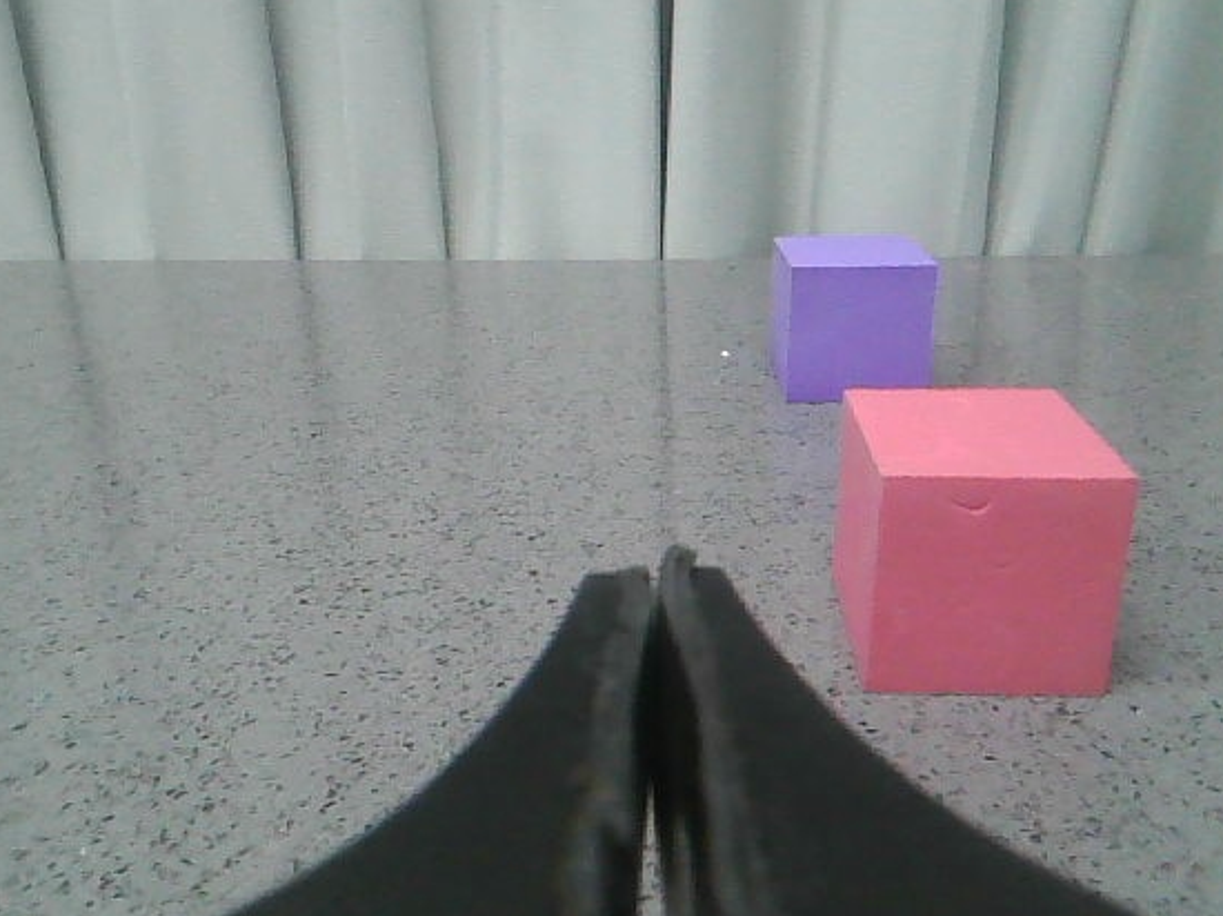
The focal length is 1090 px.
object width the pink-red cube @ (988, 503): 0.08 m
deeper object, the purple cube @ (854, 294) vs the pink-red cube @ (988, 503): the purple cube
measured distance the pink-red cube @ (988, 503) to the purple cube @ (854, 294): 0.21 m
